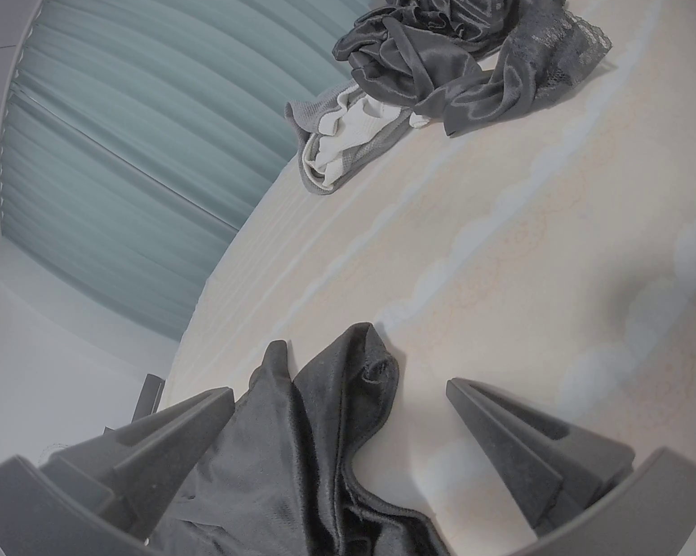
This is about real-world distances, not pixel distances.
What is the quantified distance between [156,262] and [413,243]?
2014 millimetres

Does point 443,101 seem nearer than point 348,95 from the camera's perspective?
Yes

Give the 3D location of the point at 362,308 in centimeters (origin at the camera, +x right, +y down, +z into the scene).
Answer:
(0.9, 1.9, 14.6)

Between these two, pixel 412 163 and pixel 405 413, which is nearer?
pixel 405 413

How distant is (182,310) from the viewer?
1747 mm

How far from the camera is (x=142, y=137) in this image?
97.4 cm

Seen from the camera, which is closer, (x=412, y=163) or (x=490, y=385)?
(x=490, y=385)

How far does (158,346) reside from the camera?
177.5cm

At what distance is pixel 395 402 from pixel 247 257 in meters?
0.555

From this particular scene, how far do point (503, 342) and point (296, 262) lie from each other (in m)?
0.231

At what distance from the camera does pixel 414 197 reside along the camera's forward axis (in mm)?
159

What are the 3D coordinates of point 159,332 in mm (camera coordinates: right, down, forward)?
(-1831, 541, 1832)

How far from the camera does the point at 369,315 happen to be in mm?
139

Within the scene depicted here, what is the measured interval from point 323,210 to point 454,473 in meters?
0.279

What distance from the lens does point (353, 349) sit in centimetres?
11.5

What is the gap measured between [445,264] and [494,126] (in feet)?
0.355

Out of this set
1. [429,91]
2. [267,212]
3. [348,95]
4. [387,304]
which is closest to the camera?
[387,304]

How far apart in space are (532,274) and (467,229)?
1.69 inches

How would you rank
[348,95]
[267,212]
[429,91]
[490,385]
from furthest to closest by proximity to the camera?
[267,212], [348,95], [429,91], [490,385]

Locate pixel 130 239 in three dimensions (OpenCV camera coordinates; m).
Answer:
(-1.610, -0.280, 1.295)

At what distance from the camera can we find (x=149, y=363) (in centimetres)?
164.1

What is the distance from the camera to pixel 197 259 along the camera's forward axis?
5.081ft

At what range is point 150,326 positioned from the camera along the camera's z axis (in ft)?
5.827
